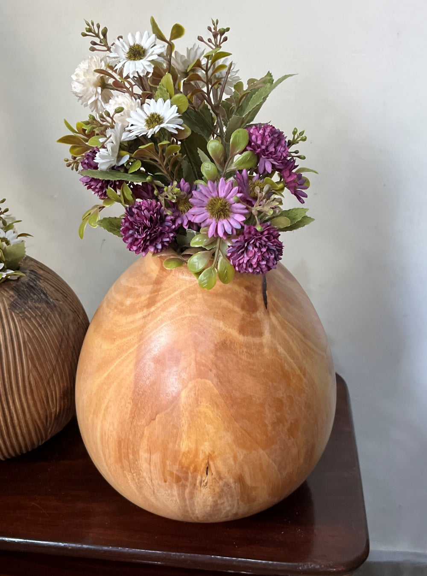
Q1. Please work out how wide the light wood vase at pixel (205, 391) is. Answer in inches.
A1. 8.6 in

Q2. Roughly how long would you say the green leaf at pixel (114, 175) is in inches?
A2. 2.3 in

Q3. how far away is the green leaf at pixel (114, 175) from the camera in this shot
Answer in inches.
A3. 23.1 in

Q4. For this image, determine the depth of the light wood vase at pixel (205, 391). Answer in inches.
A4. 23.1 in

